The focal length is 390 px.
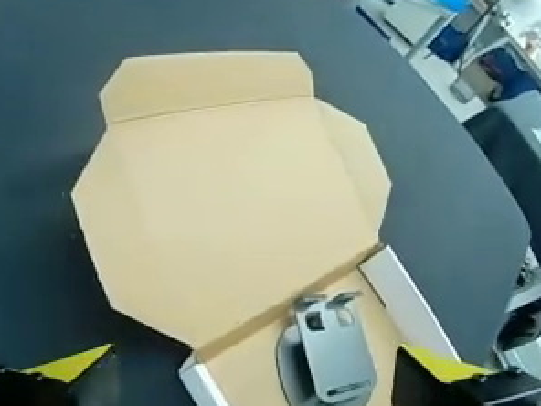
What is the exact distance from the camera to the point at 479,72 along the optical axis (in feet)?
11.530

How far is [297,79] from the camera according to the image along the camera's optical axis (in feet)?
1.038

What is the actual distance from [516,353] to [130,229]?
174.4 cm

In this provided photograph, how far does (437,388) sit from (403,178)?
0.417 metres

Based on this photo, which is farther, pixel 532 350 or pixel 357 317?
pixel 532 350

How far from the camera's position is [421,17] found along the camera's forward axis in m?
2.989

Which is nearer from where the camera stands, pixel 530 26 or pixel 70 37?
pixel 70 37

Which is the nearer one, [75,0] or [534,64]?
[75,0]

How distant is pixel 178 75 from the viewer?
0.786 feet

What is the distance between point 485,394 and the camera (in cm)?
6.8

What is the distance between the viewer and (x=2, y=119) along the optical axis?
0.840 feet

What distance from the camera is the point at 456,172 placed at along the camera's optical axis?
0.559 m

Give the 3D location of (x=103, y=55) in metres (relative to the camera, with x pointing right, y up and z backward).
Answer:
(-0.168, 0.151, -0.345)

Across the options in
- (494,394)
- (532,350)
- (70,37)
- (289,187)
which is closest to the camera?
(494,394)

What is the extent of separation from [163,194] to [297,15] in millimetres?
499

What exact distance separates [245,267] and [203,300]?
3.7cm

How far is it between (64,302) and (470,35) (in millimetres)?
4386

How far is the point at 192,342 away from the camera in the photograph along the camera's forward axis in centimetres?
20.4

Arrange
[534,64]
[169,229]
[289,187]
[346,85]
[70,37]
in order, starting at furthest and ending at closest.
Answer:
1. [534,64]
2. [346,85]
3. [70,37]
4. [289,187]
5. [169,229]

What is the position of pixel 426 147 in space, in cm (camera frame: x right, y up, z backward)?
(23.9, 8.7, -55.3)

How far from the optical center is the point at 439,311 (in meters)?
0.373

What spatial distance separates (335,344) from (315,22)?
53.5 centimetres

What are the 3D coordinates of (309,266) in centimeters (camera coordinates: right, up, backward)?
(2.8, -4.5, -27.2)
